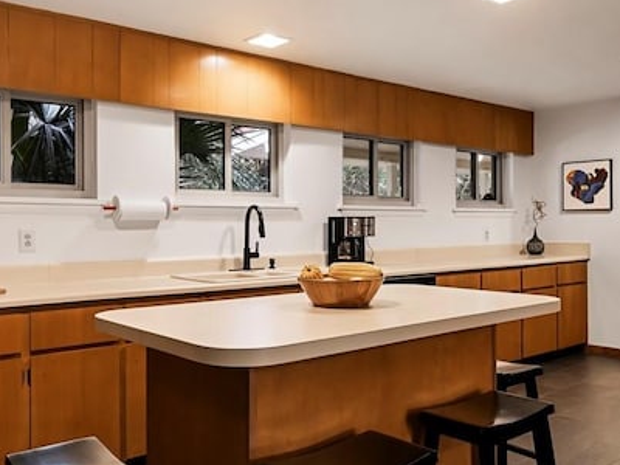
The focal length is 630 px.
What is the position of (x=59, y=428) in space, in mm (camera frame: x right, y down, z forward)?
(-1083, 848, 2730)

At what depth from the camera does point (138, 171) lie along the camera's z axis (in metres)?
3.61

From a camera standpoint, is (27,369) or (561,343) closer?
(27,369)

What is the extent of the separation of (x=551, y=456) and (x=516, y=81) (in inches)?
139

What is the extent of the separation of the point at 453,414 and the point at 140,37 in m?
2.69

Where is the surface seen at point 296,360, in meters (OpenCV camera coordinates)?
(-0.03, 0.29, 1.45)

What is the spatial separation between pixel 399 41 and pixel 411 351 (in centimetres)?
237

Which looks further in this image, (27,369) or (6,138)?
(6,138)

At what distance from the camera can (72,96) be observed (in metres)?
3.34

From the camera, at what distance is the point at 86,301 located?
2779 millimetres

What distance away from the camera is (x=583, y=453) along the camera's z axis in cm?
318

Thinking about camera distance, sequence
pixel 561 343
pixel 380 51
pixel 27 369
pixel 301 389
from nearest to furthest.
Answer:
1. pixel 301 389
2. pixel 27 369
3. pixel 380 51
4. pixel 561 343

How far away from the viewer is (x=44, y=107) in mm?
3411

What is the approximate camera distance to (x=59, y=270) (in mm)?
3290

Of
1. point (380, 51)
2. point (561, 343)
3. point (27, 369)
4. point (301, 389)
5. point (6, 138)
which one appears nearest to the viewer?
point (301, 389)

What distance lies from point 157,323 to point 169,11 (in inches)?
81.3

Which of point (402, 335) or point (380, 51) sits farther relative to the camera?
point (380, 51)

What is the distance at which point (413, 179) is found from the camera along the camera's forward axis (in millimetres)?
5209

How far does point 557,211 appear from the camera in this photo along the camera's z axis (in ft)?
19.6

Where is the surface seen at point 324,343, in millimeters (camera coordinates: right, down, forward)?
(35, 264, 1505)

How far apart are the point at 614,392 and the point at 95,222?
356 cm

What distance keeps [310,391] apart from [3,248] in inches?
83.1

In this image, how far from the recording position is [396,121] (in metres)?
4.91
